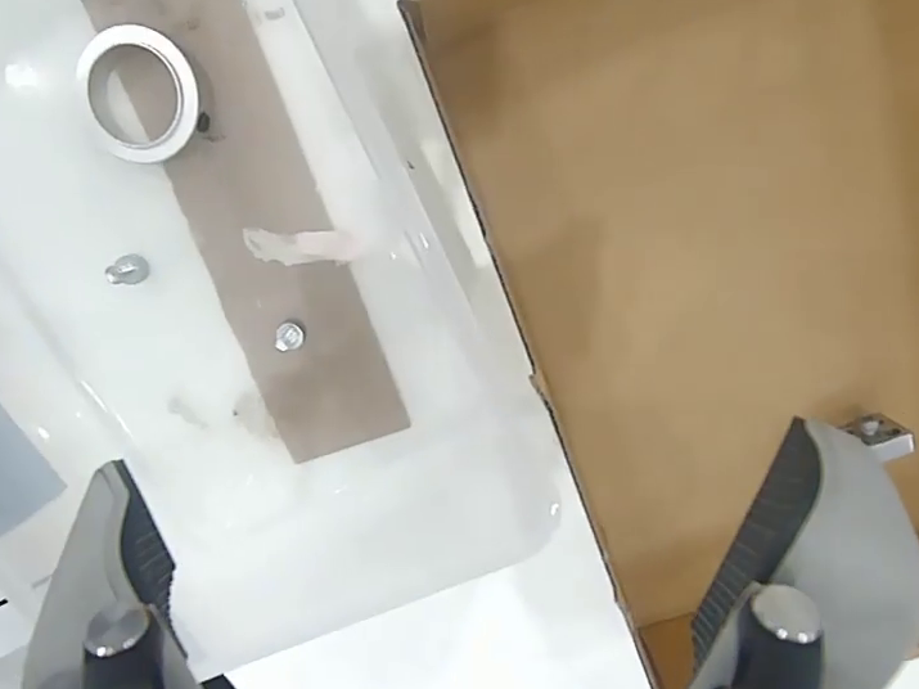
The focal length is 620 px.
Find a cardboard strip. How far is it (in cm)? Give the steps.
Location: (332, 396)
Edge pixels: (191, 231), (311, 177)
Size in the image = √((311 − 191)² + (231 − 177)²) = 132 px
Actual size ≈ 5.7 cm
Distance from the camera = focal length × actual size ÷ size in the image = 620 × 5.7 ÷ 132 = 26.8 cm
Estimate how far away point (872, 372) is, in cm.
28.8
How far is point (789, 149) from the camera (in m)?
0.251
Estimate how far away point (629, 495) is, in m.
0.308
